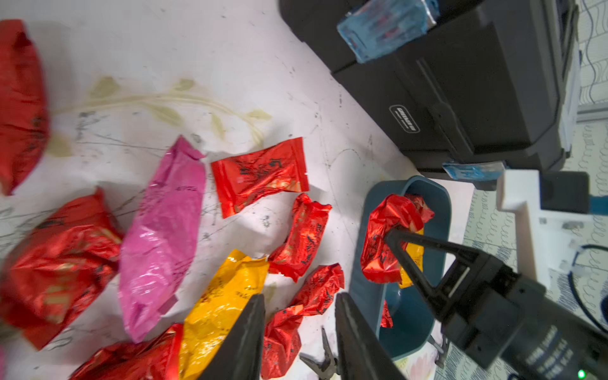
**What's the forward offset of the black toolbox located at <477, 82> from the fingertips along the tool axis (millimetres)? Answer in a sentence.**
The remaining forward travel before the fingers are even with the black toolbox located at <477, 82> is 162 millimetres.

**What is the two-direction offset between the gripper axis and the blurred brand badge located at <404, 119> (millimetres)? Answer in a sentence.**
To center the blurred brand badge located at <404, 119> on the tool axis, the gripper moves 144 millimetres right and 32 millimetres up.

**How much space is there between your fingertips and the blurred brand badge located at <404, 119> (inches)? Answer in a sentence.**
Measured at the fingertips, my distance to the blurred brand badge located at <404, 119> is 11.0 inches.

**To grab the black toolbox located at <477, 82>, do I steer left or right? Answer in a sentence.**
To line up with the black toolbox located at <477, 82>, the gripper must shift right.

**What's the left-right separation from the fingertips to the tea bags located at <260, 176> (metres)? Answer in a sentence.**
The lateral shift required before the jaws line up with the tea bags located at <260, 176> is 0.042 metres left.

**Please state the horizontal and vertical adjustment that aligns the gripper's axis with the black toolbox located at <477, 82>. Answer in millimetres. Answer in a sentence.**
Aligning the claw with the black toolbox located at <477, 82> in the tool frame takes 171 millimetres right and 78 millimetres up.

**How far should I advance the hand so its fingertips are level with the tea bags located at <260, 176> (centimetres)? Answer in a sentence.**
The along-axis distance from the fingertips to the tea bags located at <260, 176> works out to 14.1 centimetres.

